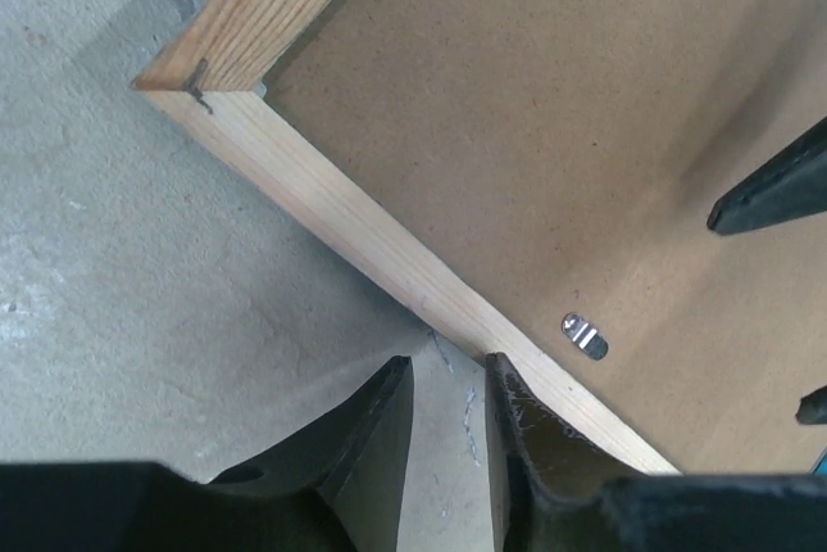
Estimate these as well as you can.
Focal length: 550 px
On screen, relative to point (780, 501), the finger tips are higher.
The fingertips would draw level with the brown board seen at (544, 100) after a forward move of 5.4 centimetres.
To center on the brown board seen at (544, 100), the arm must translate right.
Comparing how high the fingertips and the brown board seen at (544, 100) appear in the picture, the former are lower.
